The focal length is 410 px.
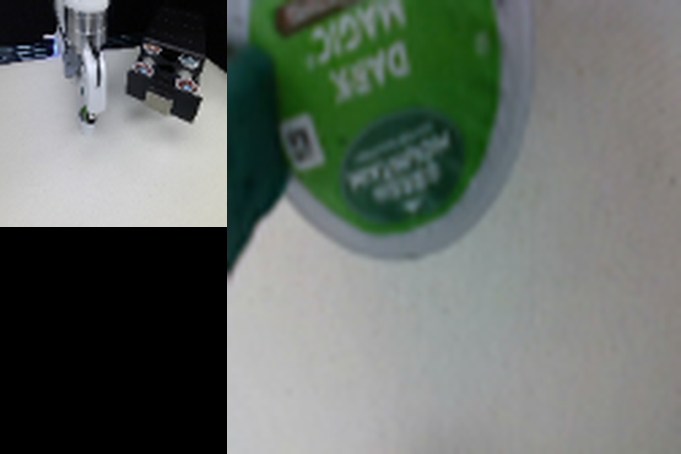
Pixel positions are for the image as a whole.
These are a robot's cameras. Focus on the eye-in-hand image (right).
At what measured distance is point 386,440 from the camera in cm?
27.8
